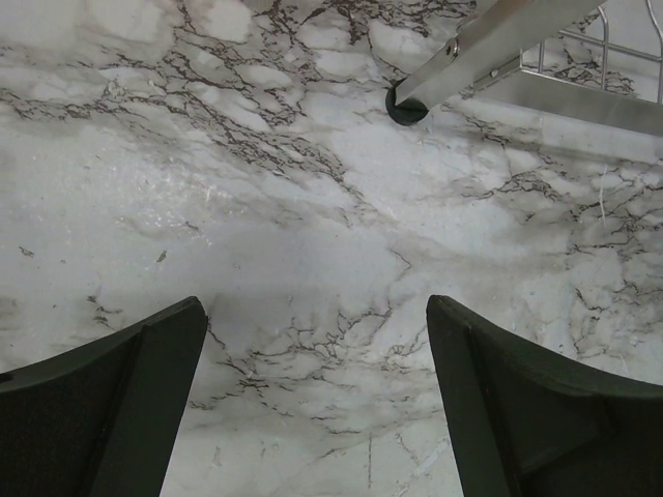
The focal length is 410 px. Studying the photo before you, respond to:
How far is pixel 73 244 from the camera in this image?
180 mm

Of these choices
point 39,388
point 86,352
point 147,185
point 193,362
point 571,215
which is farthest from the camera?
point 571,215

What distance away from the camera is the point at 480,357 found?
3.85 inches

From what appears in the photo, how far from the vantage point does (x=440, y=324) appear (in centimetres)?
13.2

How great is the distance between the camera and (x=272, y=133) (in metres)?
0.200

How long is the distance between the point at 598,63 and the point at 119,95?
27.5 cm

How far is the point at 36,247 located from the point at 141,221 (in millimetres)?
44

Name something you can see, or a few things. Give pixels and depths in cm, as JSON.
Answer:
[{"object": "rack leg", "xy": [487, 41], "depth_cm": 13.9}]

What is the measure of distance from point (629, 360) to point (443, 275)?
0.155 m

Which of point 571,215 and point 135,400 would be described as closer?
point 135,400

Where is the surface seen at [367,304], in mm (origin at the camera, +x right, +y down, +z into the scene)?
(17, 27, 219)

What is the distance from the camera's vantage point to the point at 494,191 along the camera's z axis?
236mm

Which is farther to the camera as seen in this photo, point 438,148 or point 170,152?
point 438,148

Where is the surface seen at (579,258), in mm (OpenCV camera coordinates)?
(155, 3, 255)

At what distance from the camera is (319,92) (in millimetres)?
205

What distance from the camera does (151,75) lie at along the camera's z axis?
184mm

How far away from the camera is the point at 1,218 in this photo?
6.77 inches

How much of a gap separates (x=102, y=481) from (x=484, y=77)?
0.584 feet
